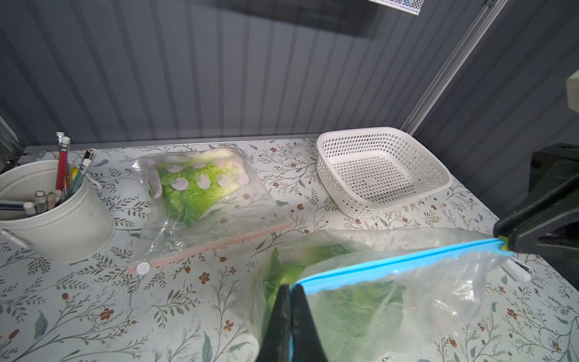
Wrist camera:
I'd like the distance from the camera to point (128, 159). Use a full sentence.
Point (128, 159) lies at roughly 45.1 cm from the camera.
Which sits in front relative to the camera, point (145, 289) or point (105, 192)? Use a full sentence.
When point (145, 289) and point (105, 192) are compared by distance to the camera, the closer is point (145, 289).
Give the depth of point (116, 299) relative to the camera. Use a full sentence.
From where the picture was taken, point (116, 299) is about 29.3 cm away.
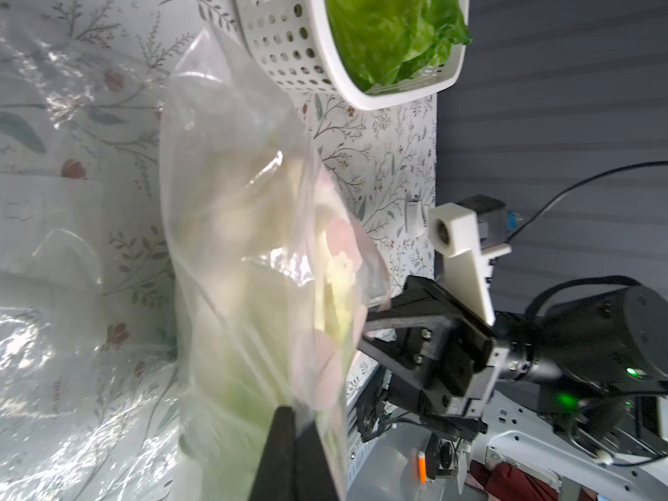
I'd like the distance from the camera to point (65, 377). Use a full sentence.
Point (65, 377) lies at roughly 16.8 cm from the camera.
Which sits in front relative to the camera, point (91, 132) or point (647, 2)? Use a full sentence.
When point (91, 132) and point (647, 2) are compared by distance to the camera, the closer is point (91, 132).
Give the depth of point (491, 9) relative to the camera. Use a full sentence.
From where the picture was taken, point (491, 9) is about 60.0 cm away.
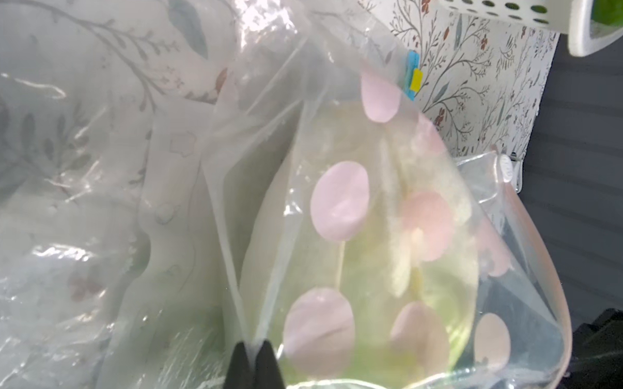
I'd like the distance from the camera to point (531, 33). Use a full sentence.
Point (531, 33) lies at roughly 47.0 cm from the camera.
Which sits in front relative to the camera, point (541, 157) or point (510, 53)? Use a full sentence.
When point (541, 157) and point (510, 53) are compared by distance to the camera, the closer is point (510, 53).
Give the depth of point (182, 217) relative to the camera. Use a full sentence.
From where the picture was taken, point (182, 217) is about 13.9 cm away.
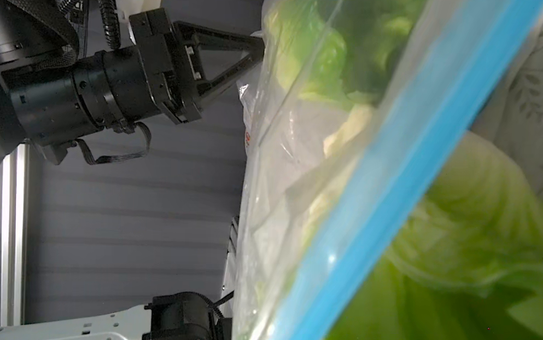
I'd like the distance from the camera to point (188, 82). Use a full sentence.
Point (188, 82) lies at roughly 30.3 cm from the camera.
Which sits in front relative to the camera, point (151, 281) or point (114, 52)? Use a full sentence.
When point (151, 281) and point (114, 52) are compared by distance to the camera, the closer is point (114, 52).
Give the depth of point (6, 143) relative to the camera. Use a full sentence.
From where the picture was taken, point (6, 143) is about 29.2 cm away.
